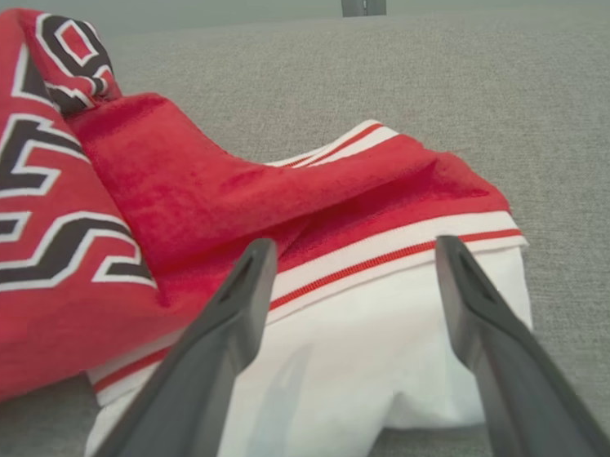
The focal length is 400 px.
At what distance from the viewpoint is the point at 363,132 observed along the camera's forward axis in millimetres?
182

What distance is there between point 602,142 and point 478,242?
10.3 centimetres

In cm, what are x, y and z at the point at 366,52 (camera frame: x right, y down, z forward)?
(4.5, -12.9, 29.0)

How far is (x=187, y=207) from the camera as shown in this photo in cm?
15.0

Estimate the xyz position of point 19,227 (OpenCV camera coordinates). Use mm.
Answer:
(-86, 0, 127)

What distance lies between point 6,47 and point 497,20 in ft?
1.076

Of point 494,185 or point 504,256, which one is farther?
point 494,185

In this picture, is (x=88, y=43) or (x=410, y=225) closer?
(x=410, y=225)

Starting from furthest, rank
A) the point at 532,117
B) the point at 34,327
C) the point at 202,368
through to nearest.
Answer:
1. the point at 532,117
2. the point at 34,327
3. the point at 202,368

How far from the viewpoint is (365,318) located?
0.459ft

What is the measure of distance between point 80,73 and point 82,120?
0.020 meters

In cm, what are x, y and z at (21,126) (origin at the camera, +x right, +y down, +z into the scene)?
(-9.0, -3.3, 13.4)

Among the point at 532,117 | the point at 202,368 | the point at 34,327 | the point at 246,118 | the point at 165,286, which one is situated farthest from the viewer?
the point at 246,118

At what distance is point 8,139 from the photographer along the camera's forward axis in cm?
13.3

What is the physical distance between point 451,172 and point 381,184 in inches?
1.18

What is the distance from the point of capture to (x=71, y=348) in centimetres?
12.7

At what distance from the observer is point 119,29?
0.742 meters

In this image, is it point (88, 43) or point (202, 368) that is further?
point (88, 43)

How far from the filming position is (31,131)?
0.134m

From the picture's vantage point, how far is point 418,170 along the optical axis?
0.157 metres

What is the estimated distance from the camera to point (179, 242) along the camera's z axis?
0.147 metres

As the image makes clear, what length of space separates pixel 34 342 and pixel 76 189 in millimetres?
47

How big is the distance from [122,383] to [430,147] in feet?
0.551
